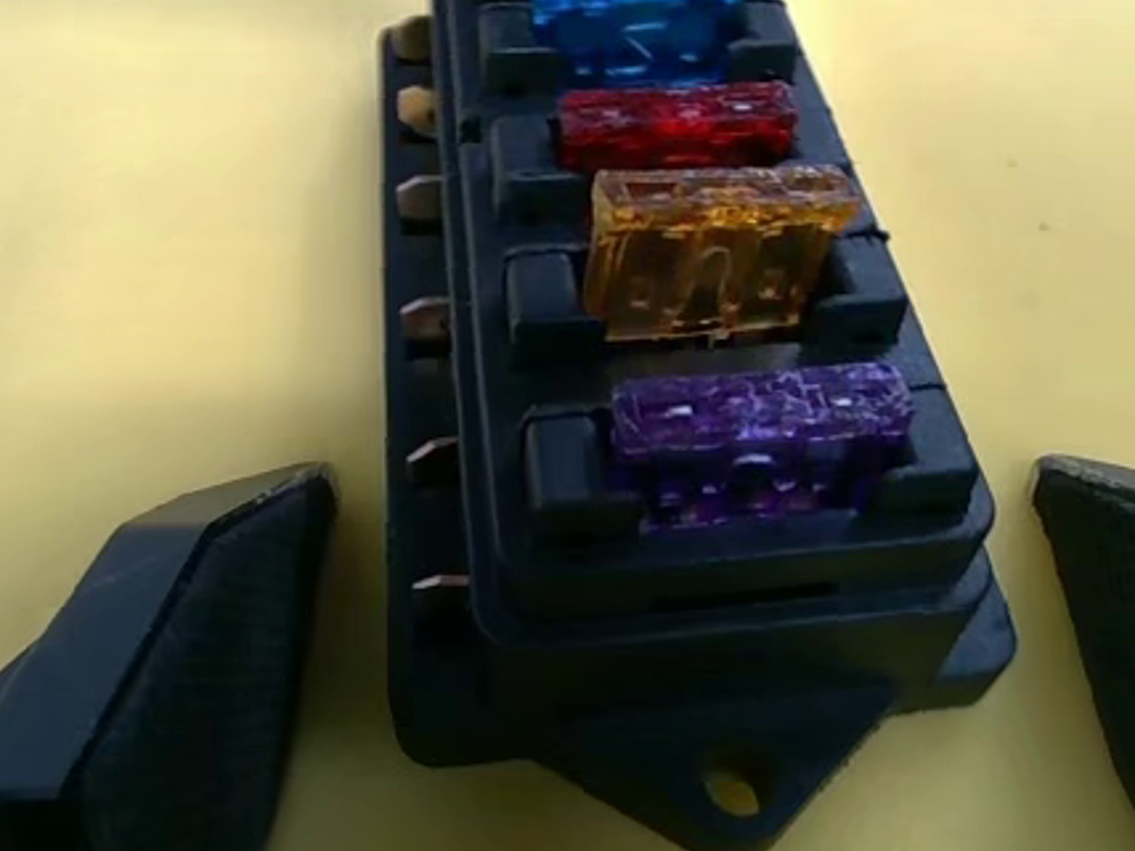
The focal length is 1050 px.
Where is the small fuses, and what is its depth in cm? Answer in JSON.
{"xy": [669, 128], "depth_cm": 9.7}
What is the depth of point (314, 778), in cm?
8.8
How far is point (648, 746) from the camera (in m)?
0.082
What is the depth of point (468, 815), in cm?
8.8
